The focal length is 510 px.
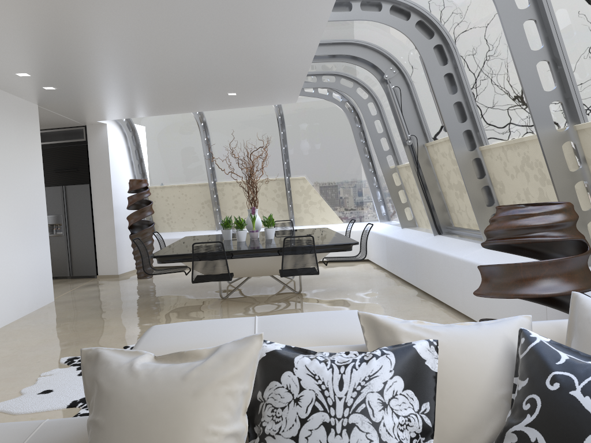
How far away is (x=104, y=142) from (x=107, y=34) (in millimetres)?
5346

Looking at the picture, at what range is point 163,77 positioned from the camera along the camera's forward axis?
20.6 feet

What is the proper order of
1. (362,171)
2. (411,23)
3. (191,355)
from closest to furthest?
1. (191,355)
2. (411,23)
3. (362,171)

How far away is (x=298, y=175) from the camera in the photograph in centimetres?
1023

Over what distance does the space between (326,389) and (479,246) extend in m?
4.35

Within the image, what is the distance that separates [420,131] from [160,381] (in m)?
5.73

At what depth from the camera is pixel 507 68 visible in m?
4.23

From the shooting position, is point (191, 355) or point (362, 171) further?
point (362, 171)

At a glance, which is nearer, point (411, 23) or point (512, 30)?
point (512, 30)

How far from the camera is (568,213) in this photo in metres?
2.78

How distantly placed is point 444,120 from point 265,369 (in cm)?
416

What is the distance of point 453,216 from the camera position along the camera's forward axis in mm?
6489

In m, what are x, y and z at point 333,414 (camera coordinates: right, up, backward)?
(0.10, -0.51, -1.35)

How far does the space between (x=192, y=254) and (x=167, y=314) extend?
3.57ft

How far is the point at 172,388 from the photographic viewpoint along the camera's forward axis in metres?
1.39

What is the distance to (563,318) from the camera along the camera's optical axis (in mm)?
3465

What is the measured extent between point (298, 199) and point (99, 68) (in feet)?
17.3

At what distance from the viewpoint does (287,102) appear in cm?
846

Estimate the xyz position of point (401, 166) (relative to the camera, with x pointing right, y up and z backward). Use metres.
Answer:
(1.63, 0.85, -7.85)

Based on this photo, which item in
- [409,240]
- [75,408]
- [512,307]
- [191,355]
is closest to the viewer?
[191,355]

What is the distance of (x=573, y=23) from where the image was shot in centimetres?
331

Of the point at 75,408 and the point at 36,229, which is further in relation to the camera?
the point at 36,229

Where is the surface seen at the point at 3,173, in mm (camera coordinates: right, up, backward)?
(-3630, 600, -6369)
